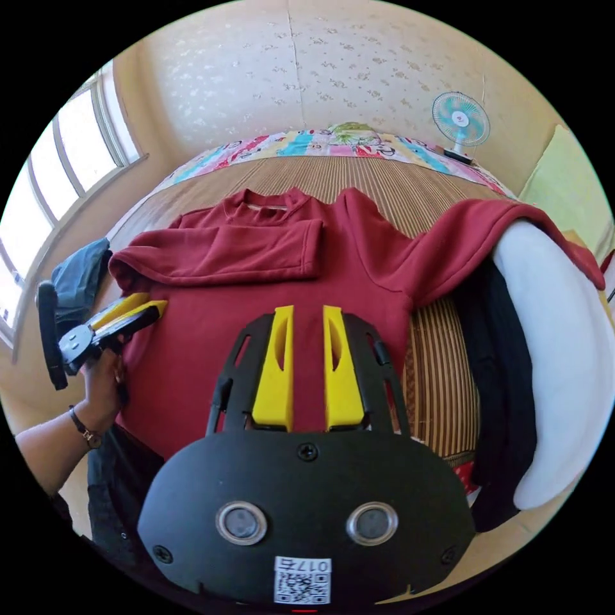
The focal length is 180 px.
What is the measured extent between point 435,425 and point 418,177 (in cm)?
71.0

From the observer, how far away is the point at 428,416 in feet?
0.480

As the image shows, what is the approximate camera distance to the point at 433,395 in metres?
0.156

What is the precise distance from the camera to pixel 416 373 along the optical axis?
17.1 cm

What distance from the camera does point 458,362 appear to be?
0.169 meters

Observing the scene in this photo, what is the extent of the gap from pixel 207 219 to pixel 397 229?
0.411 metres

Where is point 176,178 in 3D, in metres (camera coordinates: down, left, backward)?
(-0.861, 0.834, -0.766)

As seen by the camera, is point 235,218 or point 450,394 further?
point 235,218

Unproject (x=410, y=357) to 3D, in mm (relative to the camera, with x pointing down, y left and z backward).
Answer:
(49, -116, -179)

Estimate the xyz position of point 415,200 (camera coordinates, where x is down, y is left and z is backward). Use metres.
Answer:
(-0.286, -0.276, -0.354)

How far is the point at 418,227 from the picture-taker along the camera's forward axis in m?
0.296

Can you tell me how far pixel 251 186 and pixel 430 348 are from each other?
0.591m

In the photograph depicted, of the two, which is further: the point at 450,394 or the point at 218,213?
the point at 218,213

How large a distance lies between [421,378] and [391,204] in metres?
0.374

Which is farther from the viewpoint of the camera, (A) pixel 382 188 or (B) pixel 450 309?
(A) pixel 382 188

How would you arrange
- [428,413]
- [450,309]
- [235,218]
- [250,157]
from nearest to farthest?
[428,413]
[450,309]
[235,218]
[250,157]

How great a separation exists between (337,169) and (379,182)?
0.532 feet

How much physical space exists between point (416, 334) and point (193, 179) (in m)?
1.077

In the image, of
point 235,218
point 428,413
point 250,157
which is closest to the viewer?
point 428,413

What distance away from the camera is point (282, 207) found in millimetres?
346

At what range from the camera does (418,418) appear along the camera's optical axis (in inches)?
5.80

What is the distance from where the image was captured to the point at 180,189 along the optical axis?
1.959 ft

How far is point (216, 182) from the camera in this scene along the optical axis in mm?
531
